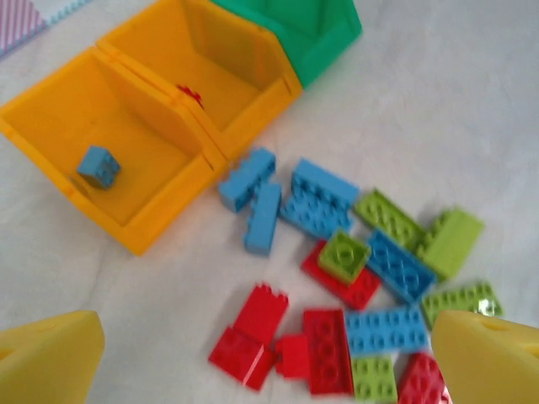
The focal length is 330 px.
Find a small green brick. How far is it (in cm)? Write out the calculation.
Position in the image: (343, 257)
Edges: (325, 245), (362, 268)
Size in the image = √((362 − 325)² + (268 − 245)²) = 44 px
Real size ≈ 3.4 cm
Distance = focal length × real size ÷ size in the image = 330 × 3.4 ÷ 44 = 25.5 cm
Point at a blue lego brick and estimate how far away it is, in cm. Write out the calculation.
Position in the image: (381, 332)
Edges: (347, 335), (426, 327)
Size in the image = √((426 − 347)² + (335 − 327)²) = 79 px
Real size ≈ 6.4 cm
Distance = focal length × real size ÷ size in the image = 330 × 6.4 ÷ 79 = 26.7 cm
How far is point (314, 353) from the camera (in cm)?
25.5
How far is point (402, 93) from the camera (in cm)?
39.4
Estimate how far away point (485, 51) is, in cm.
42.1
